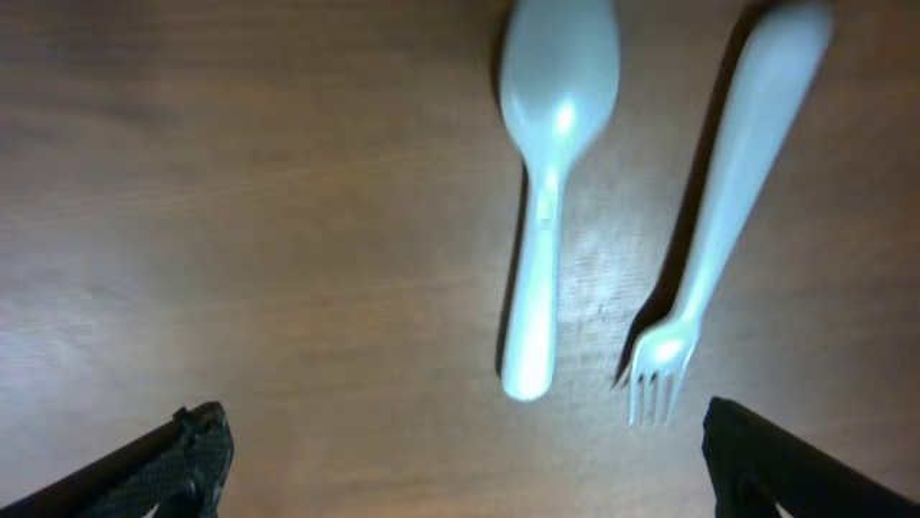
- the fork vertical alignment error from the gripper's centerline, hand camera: 74 mm up.
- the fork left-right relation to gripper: Right.
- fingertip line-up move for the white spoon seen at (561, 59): 29 mm to the right / 67 mm up.
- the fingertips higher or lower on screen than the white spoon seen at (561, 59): Lower.
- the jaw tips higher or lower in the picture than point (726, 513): Higher.
